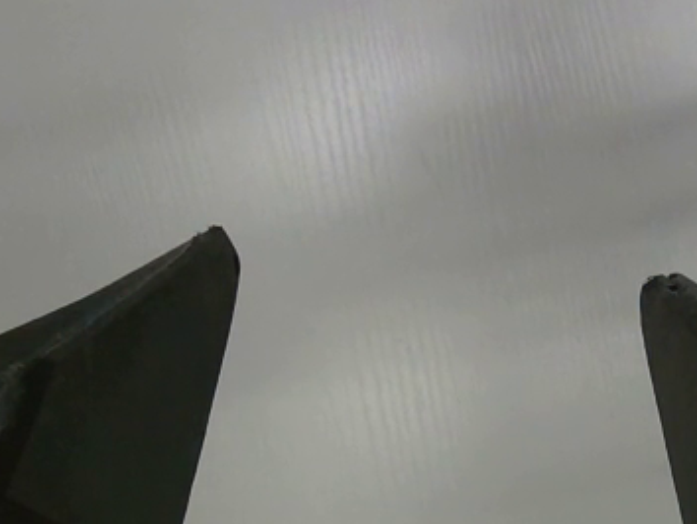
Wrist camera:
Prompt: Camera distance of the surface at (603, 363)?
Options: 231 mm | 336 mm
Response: 336 mm

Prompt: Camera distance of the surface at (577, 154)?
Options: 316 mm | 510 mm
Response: 316 mm

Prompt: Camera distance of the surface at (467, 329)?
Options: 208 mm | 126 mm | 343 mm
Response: 343 mm

